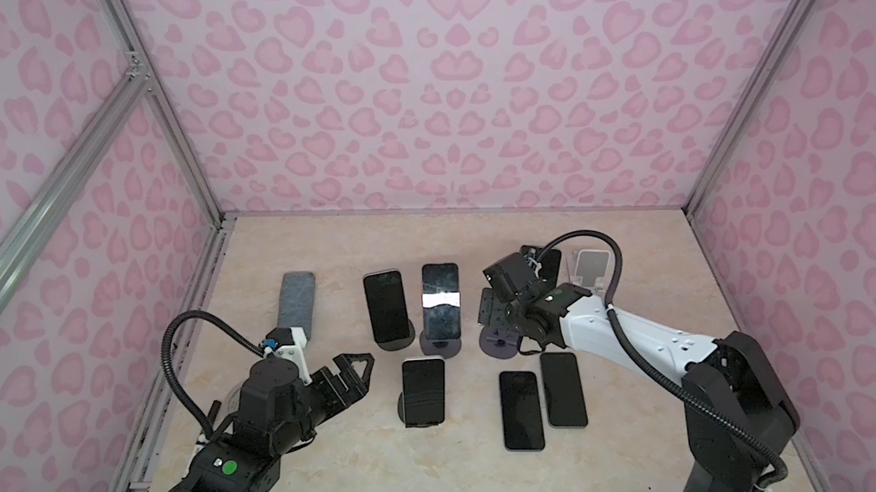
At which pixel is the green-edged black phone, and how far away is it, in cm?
(561, 371), 94.8 cm
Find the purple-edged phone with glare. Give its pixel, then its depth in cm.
(441, 298), 94.4 cm
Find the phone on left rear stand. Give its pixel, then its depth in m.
(385, 293), 0.913 m
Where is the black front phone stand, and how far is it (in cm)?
(407, 425), 86.1 cm
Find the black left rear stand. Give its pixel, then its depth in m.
(397, 344), 1.002 m
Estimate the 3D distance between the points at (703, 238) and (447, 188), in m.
0.64
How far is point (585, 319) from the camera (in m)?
0.62
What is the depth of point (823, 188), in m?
0.88
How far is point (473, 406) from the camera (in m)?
0.92
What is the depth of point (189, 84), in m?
0.99
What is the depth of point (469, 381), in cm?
94.8
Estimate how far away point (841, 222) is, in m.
0.84
